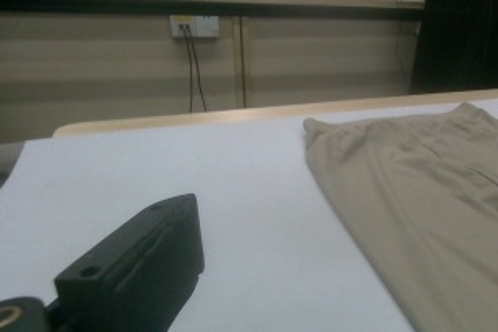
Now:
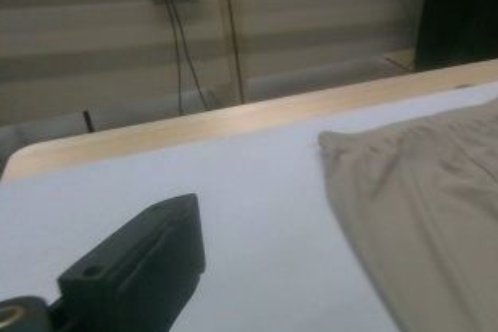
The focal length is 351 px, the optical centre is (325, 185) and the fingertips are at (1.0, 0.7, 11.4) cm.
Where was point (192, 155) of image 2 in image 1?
[200, 130]
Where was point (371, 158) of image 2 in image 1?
[343, 137]
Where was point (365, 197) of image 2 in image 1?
[335, 160]
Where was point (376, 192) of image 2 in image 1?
[344, 158]
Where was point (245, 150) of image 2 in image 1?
[243, 130]
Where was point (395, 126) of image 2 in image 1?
[366, 120]
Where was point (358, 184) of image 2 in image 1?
[330, 152]
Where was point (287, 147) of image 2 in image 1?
[278, 130]
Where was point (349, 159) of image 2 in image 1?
[325, 136]
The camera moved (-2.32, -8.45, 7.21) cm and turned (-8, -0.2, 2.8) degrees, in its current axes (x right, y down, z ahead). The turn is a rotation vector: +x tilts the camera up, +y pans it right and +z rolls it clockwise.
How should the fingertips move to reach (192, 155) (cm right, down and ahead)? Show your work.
In image 1: (200, 130)
Lens distortion: small
Corrected for the turn = (200, 130) rotated by (8, 0.2, -2.8) degrees = (194, 85)
Shift in y = 85 − 155 = -70 px
Pixels from centre = 85 − 185 = -100 px
Depth = (focal length × move down − pixels from centre × move ahead) / shift = (351 × (-8.45) − (-100) × 7.21) / (-70) = (-2965.95 − (-721)) / (-70) = -2244.95 / (-70) = 32.1 cm
Right of the camera = (x − centre x) × depth / focal length = (192 − 325) × 32.1 / 351 = -12.2 cm
Down from the camera = (y − centre y) × depth / focal length = (155 − 185) × 32.1 / 351 = -2.7 cm
Offset = (right, down, depth) − fingertips = (-12.2, -2.7, 32.1) − (1.0, 0.7, 11.4) = (-13.2, -3.4, 20.7) cm
Between the fingers? no
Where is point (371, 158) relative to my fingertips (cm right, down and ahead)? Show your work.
In image 1: (343, 137)
Lens distortion: small
Corrected for the turn = (343, 137) rotated by (8, 0.2, -2.8) degrees = (341, 85)
Shift in y = 85 − 158 = -73 px
Pixels from centre = 85 − 185 = -100 px
Depth = (focal length × move down − pixels from centre × move ahead) / shift = (351 × (-8.45) − (-100) × 7.21) / (-73) = (-2965.95 − (-721)) / (-73) = -2244.95 / (-73) = 30.8 cm
Right of the camera = (x − centre x) × depth / focal length = (371 − 325) × 30.8 / 351 = 4.0 cm
Down from the camera = (y − centre y) × depth / focal length = (158 − 185) × 30.8 / 351 = -2.4 cm
Offset = (right, down, depth) − fingertips = (4.0, -2.4, 30.8) − (1.0, 0.7, 11.4) = (3.0, -3.1, 19.4) cm
Between the fingers? no
